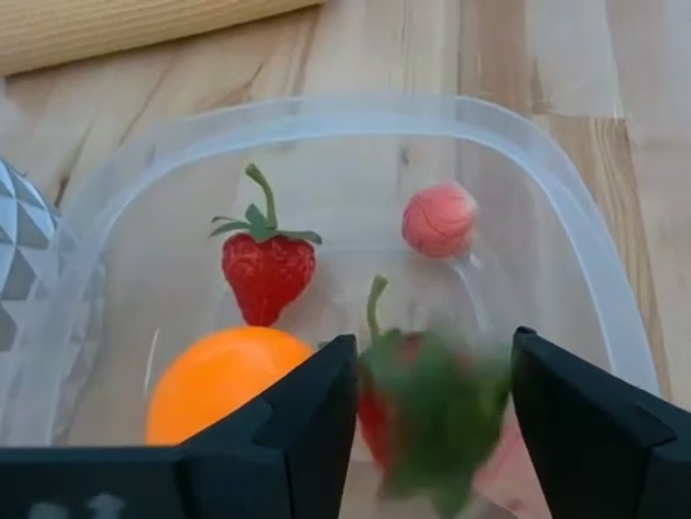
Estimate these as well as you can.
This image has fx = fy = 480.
1. Robot hand: nearer to the red toy strawberry at (268, 257) or to the orange ball at (239, 360)?
A: the red toy strawberry B: the orange ball
B: the orange ball
2. I want to touch the tupperware. How should I move, in my own frame?
A: 29 mm to the left, 31 mm up and 128 mm forward B: 29 mm to the left, 31 mm down and 128 mm forward C: 29 mm to the right, 31 mm up and 128 mm forward D: 29 mm to the right, 31 mm down and 128 mm forward
A: 29 mm to the left, 31 mm up and 128 mm forward
